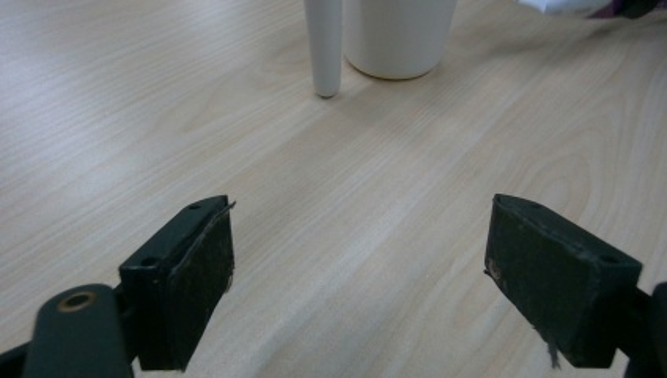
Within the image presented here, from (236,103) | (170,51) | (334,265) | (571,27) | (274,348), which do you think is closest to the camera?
(274,348)

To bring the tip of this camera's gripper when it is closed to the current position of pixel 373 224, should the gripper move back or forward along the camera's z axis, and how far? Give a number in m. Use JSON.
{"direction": "forward", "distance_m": 0.046}

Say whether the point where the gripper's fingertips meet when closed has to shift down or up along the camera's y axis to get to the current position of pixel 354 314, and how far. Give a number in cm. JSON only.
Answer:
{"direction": "down", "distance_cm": 4.1}

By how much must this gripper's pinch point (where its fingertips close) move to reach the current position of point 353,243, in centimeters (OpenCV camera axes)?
(-0.1, 1.7, 4.0)

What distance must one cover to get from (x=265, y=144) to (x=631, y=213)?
0.621ft

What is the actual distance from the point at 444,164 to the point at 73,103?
0.778 ft

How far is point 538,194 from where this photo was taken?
171mm

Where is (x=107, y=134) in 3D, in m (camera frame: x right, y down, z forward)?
(-0.134, -0.032, 0.201)

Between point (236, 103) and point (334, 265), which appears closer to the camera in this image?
point (334, 265)

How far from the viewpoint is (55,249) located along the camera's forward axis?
0.152 meters

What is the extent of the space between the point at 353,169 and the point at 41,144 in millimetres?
181

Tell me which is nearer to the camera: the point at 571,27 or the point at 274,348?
the point at 274,348

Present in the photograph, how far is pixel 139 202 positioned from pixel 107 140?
0.187ft

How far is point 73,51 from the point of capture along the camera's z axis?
0.870ft

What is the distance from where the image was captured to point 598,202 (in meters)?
0.167

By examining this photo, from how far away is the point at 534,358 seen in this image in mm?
122

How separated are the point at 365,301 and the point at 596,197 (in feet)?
0.425

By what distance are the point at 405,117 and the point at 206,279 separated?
163 millimetres

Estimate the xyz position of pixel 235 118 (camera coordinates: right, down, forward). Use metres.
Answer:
(-0.061, -0.043, 0.210)

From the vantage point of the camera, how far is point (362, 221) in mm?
161

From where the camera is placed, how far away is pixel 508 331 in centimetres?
12.9

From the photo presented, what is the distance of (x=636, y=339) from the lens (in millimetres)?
59

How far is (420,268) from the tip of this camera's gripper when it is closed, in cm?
5.0

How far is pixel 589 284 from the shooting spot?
6.2cm

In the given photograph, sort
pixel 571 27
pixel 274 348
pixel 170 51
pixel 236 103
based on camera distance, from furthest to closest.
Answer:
pixel 571 27
pixel 170 51
pixel 236 103
pixel 274 348

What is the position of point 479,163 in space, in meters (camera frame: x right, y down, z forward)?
(0.079, -0.014, 0.185)

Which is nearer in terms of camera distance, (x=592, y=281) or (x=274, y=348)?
(x=592, y=281)
